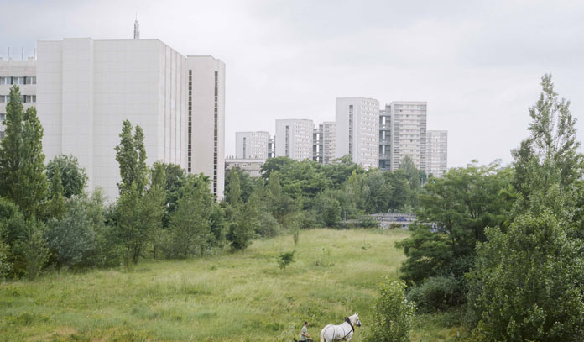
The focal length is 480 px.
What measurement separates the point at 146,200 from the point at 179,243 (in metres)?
5.96

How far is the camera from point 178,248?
45.4 metres

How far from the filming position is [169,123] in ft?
251

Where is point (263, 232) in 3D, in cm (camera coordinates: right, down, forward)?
(-395, 837, 6526)

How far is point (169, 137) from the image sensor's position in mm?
76824

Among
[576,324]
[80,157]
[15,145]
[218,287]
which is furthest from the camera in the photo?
[80,157]

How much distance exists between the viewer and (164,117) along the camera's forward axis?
2920 inches

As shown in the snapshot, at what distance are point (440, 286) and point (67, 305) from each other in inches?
790

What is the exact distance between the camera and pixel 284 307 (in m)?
26.1

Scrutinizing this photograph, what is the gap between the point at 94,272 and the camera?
35.8 metres

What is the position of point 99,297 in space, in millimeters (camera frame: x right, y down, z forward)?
(-11015, 7252, 27357)

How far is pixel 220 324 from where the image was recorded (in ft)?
73.8

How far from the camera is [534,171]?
67.1ft

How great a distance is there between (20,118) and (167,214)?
69.6ft

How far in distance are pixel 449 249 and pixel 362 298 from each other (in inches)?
231

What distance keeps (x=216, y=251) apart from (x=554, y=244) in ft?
125

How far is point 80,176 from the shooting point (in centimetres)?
5795

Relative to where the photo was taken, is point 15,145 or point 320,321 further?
point 15,145

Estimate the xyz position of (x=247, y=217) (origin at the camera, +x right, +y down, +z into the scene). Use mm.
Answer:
(-4580, 4805, 49724)

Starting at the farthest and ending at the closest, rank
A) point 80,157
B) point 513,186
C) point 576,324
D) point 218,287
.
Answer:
1. point 80,157
2. point 218,287
3. point 513,186
4. point 576,324

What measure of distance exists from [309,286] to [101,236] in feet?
60.4

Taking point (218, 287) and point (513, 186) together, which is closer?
point (513, 186)

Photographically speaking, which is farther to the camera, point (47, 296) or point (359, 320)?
point (47, 296)
